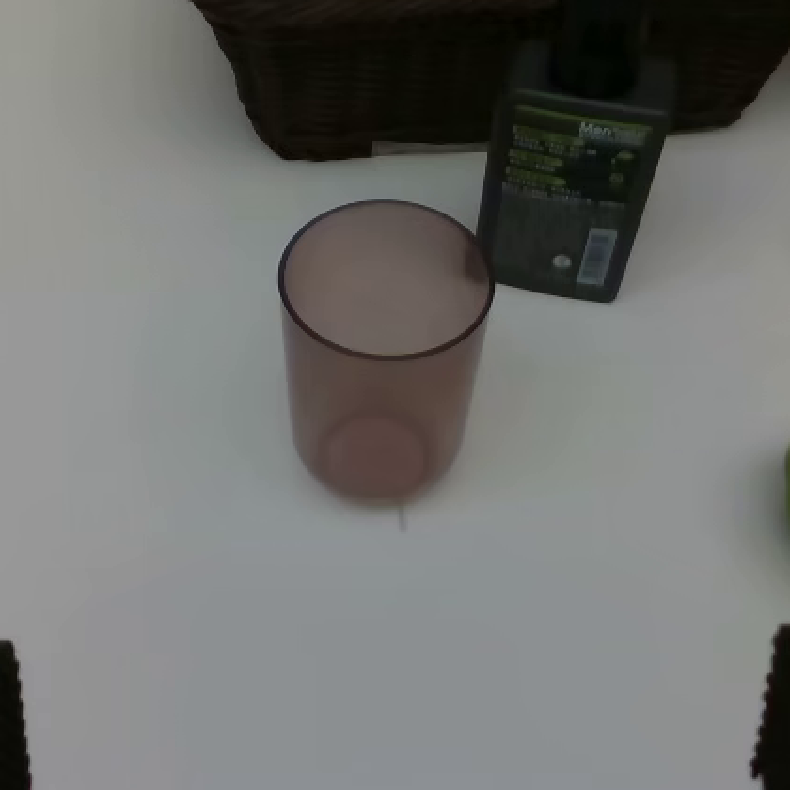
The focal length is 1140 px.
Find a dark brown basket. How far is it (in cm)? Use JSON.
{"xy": [362, 38], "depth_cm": 46.5}
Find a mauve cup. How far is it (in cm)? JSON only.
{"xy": [386, 283], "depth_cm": 39.0}
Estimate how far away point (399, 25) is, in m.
0.461
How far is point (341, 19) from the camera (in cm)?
44.7
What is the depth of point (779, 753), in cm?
11.9
